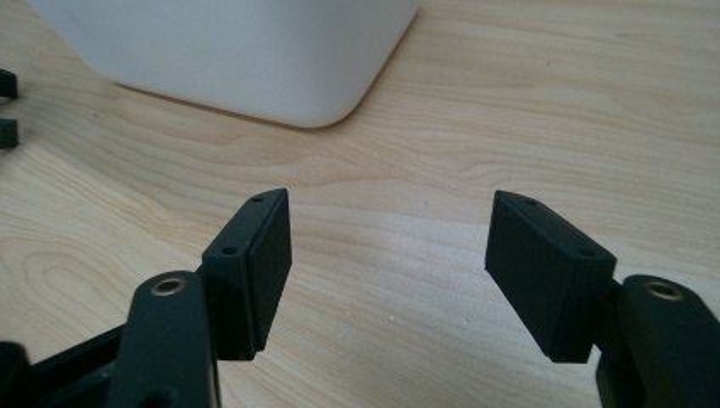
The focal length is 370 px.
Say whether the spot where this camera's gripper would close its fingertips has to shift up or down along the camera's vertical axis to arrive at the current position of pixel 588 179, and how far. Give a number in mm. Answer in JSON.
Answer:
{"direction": "up", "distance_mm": 19}

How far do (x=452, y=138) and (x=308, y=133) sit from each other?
9.0 cm

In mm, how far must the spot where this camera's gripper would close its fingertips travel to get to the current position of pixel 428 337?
73

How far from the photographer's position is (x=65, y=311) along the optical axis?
19.7 centimetres

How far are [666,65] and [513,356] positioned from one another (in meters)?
0.204

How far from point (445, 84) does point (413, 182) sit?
8.2 cm

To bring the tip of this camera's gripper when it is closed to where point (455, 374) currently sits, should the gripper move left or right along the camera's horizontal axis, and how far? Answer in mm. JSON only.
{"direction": "right", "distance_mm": 30}

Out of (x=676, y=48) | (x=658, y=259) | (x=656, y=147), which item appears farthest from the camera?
(x=676, y=48)

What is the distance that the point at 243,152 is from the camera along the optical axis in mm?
238

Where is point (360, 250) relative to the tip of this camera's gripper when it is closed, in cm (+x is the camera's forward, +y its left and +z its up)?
(7.5, 0.8, -1.7)

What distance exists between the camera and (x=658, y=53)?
228 mm

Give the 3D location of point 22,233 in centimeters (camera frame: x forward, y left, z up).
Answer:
(23.3, 21.4, -1.9)

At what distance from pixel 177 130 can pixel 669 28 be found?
338mm

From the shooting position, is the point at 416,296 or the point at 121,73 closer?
the point at 416,296

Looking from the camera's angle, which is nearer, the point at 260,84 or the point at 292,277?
the point at 292,277

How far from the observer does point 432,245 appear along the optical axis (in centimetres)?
18.2

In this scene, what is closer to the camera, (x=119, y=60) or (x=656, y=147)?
(x=656, y=147)

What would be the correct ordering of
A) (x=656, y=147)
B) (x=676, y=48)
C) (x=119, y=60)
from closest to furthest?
(x=656, y=147) → (x=676, y=48) → (x=119, y=60)

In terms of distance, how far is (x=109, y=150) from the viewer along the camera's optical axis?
0.862 feet

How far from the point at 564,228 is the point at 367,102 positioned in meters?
0.184

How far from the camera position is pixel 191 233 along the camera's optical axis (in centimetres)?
21.1

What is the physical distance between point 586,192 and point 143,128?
290mm

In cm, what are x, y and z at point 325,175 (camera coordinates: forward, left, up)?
(21.7, 2.0, 1.6)

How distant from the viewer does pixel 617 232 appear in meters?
0.171

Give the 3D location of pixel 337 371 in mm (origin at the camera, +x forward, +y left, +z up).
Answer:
(158, 10, -72)

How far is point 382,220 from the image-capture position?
7.66 inches

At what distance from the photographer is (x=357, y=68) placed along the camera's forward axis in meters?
0.213
